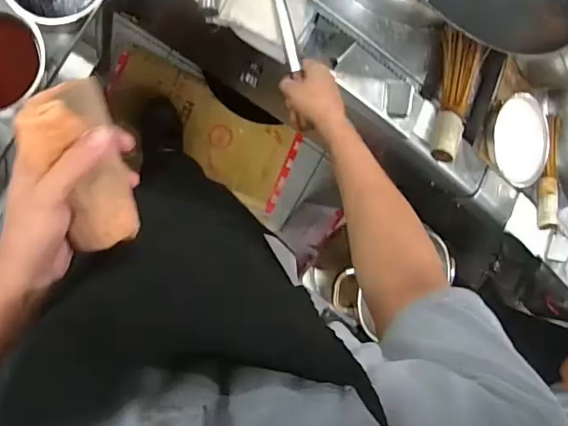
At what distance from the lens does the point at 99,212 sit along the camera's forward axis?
1.183 feet

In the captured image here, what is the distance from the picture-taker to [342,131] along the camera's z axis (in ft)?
2.138

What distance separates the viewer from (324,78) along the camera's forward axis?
70.5 centimetres

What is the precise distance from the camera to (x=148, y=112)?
1503mm

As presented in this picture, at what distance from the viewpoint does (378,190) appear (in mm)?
594

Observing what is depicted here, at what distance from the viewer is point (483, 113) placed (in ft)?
3.279

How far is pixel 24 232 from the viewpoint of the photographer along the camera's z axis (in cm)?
33.1

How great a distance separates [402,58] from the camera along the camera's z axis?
976 mm

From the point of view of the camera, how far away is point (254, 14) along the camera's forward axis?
2.526ft

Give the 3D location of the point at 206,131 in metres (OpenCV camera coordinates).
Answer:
(-0.241, -0.254, 1.578)

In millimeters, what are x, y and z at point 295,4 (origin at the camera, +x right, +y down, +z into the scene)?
(31, -328, 782)
